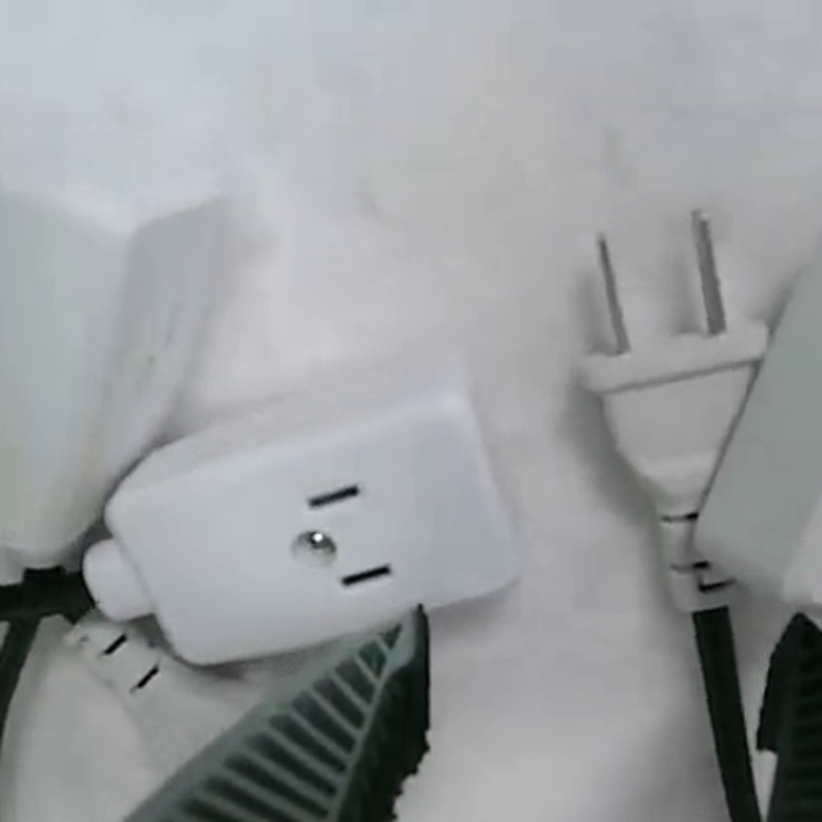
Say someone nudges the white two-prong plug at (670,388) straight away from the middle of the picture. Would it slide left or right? right
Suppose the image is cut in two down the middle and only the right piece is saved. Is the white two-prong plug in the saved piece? yes
